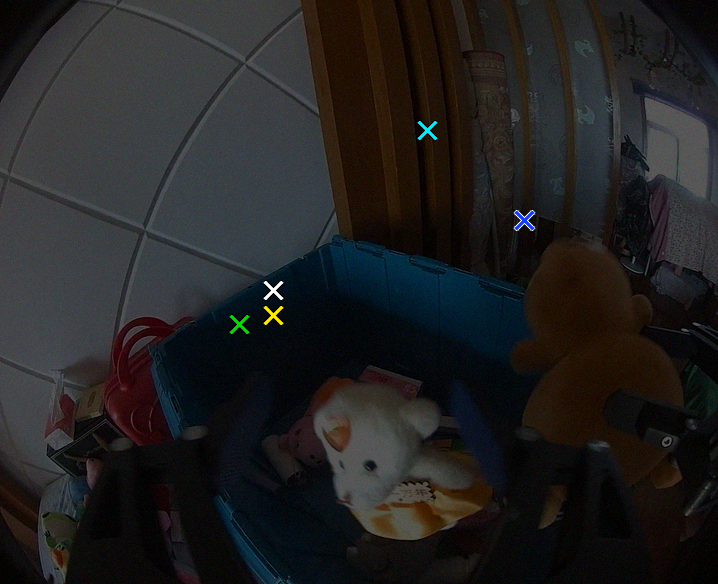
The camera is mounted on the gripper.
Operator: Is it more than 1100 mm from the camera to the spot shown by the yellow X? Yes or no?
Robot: no
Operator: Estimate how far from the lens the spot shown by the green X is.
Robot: 430 mm
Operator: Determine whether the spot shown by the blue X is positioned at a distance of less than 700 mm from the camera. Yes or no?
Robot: no
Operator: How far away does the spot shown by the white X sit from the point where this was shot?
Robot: 466 mm
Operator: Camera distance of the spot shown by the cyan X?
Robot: 583 mm
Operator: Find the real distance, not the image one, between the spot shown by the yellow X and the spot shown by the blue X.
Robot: 1235 mm
